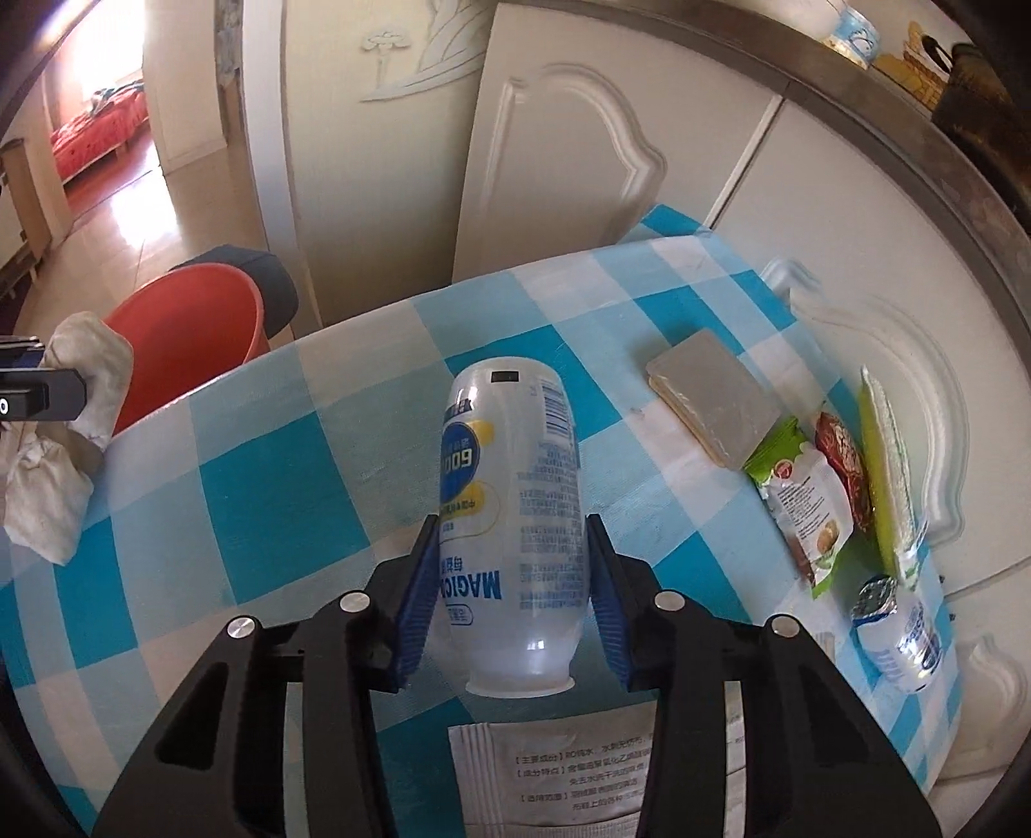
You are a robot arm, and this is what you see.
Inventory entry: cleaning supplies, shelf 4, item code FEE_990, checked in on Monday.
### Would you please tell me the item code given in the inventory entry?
The item code given in the entry is FEE_990.

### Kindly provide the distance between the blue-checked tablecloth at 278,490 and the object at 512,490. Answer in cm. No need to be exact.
9

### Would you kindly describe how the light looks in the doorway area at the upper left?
Bright light comes in there and leaves a strong glare on the shiny floor.

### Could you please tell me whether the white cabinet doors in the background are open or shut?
They are shut.

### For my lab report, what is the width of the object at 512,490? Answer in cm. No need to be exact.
4

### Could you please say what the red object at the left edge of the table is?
It is a red, round, open-topped container that looks like a bucket or bin.

